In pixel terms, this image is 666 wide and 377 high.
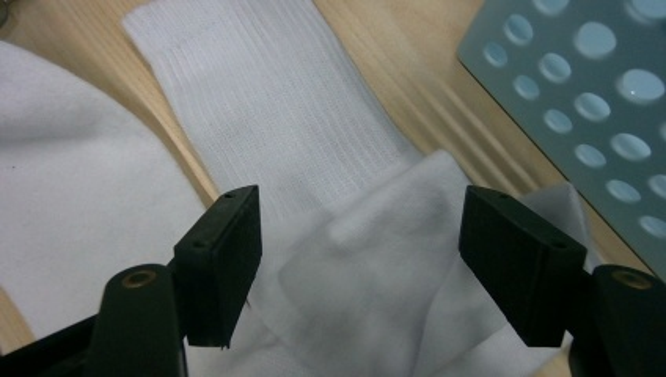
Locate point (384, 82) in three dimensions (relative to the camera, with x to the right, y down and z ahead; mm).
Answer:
(21, -42, 136)

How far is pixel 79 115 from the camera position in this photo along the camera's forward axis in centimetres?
13.1

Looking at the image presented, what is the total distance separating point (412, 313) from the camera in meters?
0.126

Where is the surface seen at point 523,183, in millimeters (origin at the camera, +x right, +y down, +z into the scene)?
(74, -2, 131)

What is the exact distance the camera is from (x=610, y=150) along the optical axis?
0.328ft

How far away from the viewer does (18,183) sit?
136 mm

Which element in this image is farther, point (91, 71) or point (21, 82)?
point (91, 71)

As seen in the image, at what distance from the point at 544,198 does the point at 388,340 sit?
2.93 inches

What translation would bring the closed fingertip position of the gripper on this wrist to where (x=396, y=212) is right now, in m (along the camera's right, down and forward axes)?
(0.015, 0.003, 0.016)

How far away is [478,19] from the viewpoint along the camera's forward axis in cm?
10.9

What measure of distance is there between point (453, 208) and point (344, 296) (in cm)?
5.1

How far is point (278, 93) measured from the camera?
136 mm

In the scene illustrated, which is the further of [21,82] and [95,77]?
[95,77]

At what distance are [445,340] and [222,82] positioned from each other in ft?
0.408

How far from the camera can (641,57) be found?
0.074m

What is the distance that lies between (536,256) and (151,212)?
130mm

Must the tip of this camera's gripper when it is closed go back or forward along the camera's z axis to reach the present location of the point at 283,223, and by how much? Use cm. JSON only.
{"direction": "forward", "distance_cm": 2.0}

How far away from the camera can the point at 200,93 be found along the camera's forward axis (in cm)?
13.7

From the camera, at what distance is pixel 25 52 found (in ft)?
0.382

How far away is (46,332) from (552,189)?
0.198m

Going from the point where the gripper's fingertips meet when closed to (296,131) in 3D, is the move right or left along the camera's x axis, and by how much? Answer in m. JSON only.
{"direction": "left", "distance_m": 0.023}

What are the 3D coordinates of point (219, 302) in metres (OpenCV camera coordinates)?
(-0.021, 0.022, 0.064)

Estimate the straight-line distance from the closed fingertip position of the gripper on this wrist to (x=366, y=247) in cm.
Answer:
2.3
